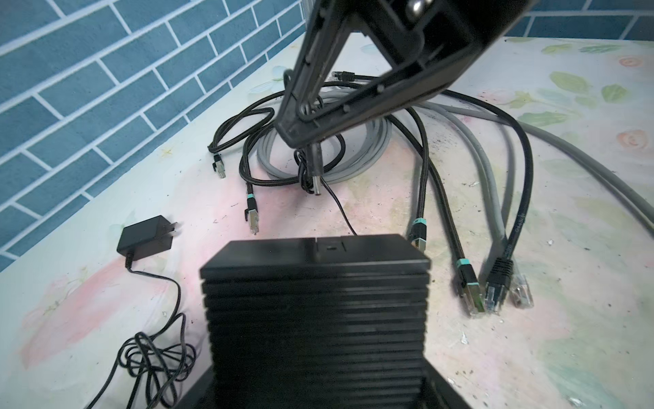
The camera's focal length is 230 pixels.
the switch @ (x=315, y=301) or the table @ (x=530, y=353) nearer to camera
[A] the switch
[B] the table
A

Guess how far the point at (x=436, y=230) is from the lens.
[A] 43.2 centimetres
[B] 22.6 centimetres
B

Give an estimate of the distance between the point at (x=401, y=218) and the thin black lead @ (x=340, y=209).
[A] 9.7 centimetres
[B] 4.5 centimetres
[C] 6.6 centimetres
C

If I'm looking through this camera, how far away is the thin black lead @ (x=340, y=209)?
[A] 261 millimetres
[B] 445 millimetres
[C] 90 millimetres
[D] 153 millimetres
A

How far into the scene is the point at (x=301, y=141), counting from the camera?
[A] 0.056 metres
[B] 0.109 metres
B

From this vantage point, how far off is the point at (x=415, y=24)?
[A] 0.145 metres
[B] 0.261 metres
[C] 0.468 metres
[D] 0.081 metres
D

